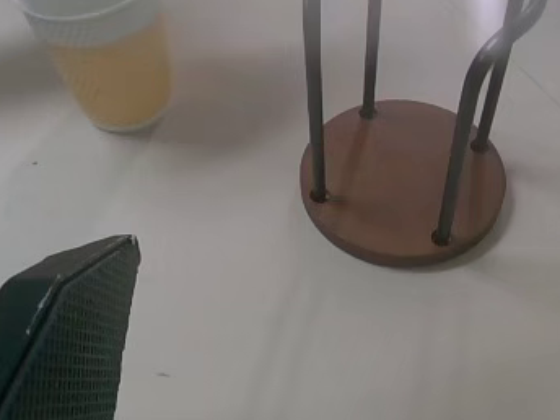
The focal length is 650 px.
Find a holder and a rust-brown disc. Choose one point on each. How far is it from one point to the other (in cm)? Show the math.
Holder: pixel (385, 207), depth ≈ 32.0 cm
Rust-brown disc: pixel (389, 158), depth ≈ 34.0 cm
Difference in the image plane ≈ 2.6 cm
Depth difference = 34.0 − 32.0 = 2.0 cm
Distance = √(difference in the image plane² + depth difference²) = √(2.6² + 2.0²) = 3.3 cm
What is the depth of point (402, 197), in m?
0.323
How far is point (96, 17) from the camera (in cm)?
32.4
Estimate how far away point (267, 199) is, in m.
0.333
